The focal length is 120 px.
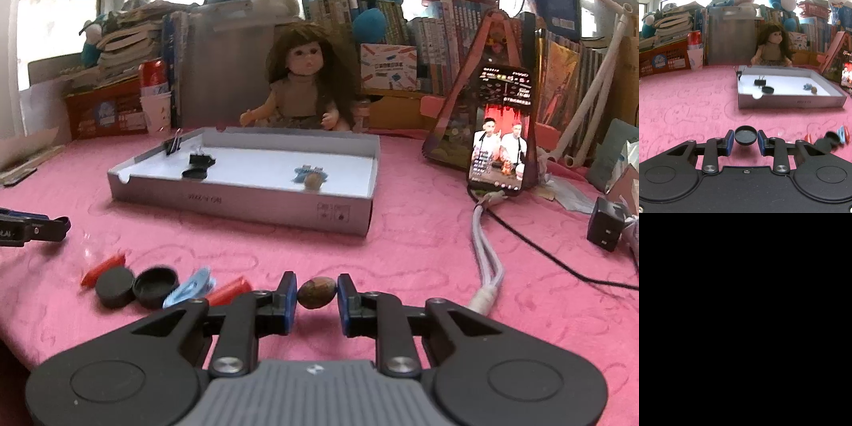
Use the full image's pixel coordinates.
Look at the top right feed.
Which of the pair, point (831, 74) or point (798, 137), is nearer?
point (798, 137)

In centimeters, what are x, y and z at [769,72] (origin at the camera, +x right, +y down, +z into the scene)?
(8.9, -13.0, 44.6)

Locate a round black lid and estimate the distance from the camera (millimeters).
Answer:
[745,135], 170 millimeters

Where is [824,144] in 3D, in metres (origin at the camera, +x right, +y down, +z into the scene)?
(0.129, 0.065, 0.164)

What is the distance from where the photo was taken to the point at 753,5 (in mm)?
492

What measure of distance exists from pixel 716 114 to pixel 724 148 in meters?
0.154

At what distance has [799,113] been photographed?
0.825ft

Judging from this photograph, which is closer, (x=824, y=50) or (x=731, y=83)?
(x=731, y=83)

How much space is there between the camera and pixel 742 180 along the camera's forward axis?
2.06 inches

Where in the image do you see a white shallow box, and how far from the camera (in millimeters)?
[793, 102], 257 millimeters

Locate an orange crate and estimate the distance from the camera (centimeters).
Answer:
(660,61), 50.1 centimeters

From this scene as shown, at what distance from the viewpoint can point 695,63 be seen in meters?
0.489

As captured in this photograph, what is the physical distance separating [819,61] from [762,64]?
11.06 inches

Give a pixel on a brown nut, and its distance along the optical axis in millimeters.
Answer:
[814,89], 334 millimeters

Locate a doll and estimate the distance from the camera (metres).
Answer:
(773, 47), 0.492 metres

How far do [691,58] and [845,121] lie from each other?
597 millimetres

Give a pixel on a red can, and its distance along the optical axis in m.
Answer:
[694, 41], 0.429 m

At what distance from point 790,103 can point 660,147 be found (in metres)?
0.273

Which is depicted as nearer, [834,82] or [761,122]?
[761,122]

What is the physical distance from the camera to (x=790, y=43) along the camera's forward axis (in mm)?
558

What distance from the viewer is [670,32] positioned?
42.2cm

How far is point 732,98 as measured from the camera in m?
0.299

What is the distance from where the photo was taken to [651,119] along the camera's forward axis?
0.218 m
